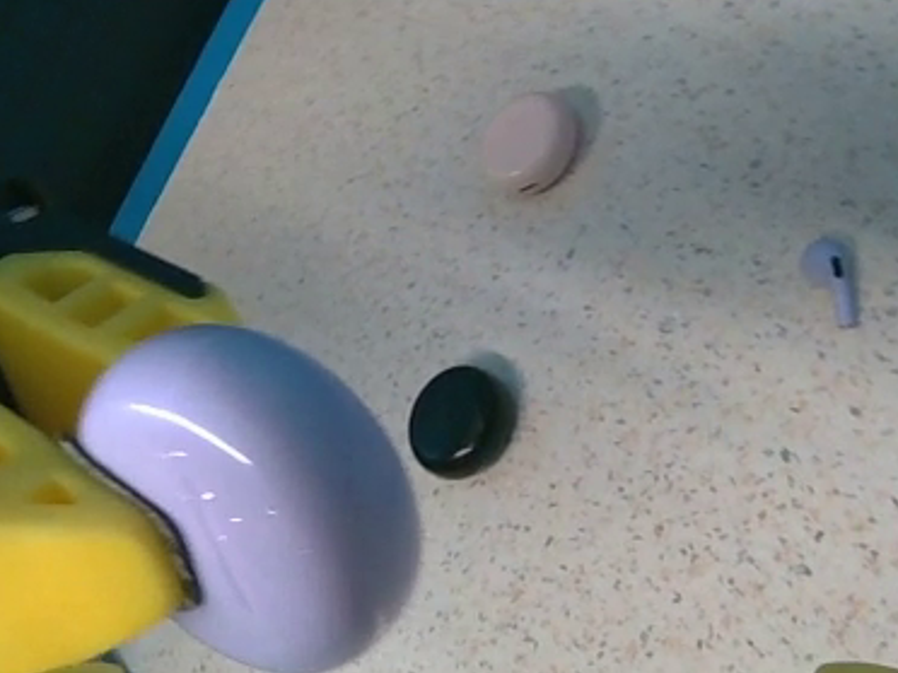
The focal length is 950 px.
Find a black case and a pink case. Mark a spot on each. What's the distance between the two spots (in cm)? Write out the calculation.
Black case: at (462, 420), depth ~ 39.1 cm
Pink case: at (529, 141), depth ~ 42.5 cm
Gap across the image ~ 12.7 cm
Depth gap = 42.5 - 39.1 = 3.4 cm
Straight-line distance = sqrt(gap across the image**2 + depth gap**2) = sqrt(12.7**2 + 3.4**2) = 13.1 cm
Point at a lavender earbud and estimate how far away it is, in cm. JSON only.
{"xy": [836, 278], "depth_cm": 31.4}
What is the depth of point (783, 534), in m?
0.307
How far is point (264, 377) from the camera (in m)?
0.111
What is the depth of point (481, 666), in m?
0.365
